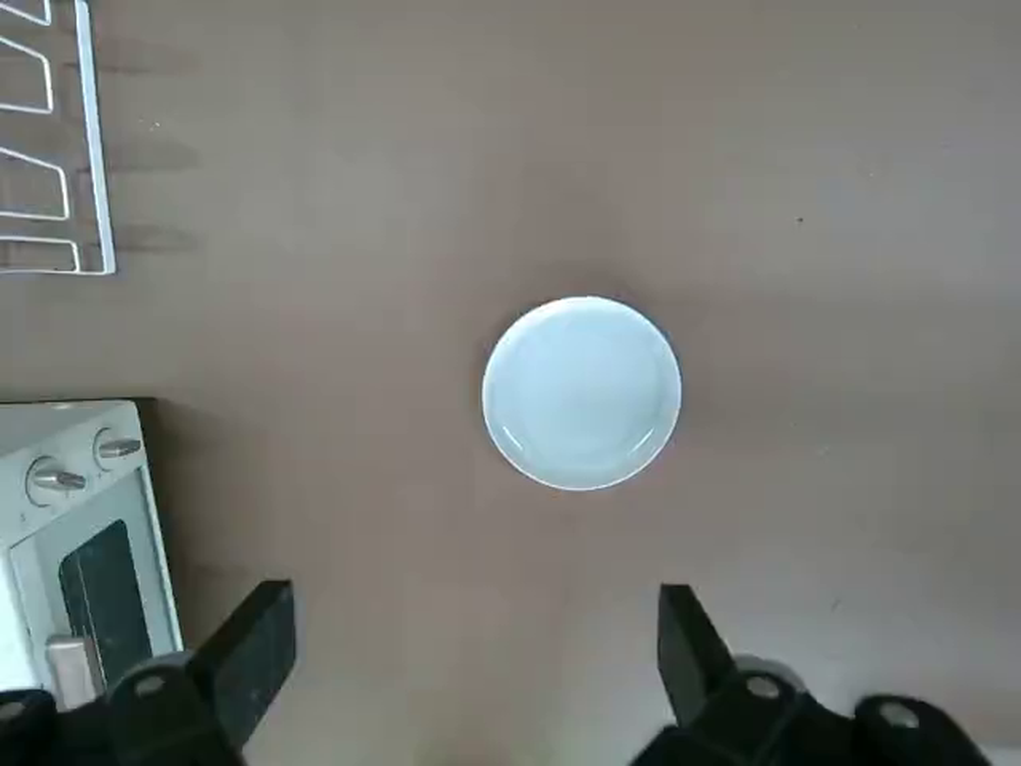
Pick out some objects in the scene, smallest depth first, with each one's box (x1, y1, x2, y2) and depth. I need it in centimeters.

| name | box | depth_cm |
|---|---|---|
| white toaster oven | [0, 401, 182, 707] | 51.0 |
| white wire dish rack | [0, 0, 116, 276] | 56.1 |
| white plate | [482, 297, 681, 490] | 59.5 |

